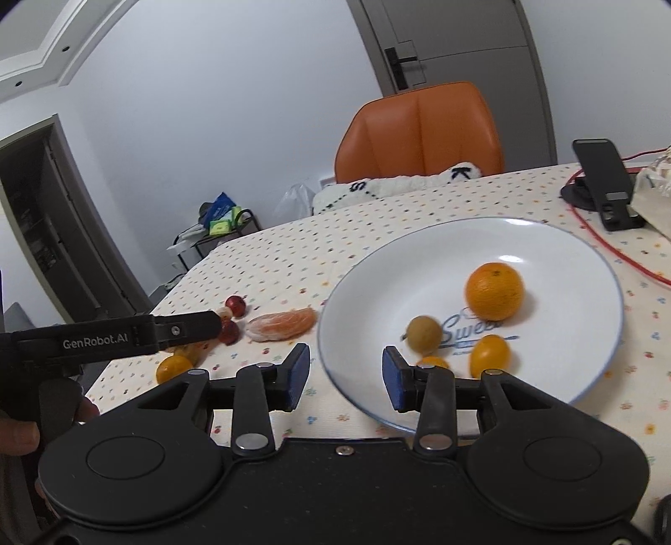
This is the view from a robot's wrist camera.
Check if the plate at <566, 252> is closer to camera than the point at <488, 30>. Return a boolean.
true
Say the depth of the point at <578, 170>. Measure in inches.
I'd estimate 14.2 in.
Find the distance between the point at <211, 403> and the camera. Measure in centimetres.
Estimated at 8.4 cm.
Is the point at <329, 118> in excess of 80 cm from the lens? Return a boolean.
true
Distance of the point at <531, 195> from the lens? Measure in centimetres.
Maybe 33.8 cm.
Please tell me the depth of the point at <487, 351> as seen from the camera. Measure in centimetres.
Estimated at 15.9 cm.
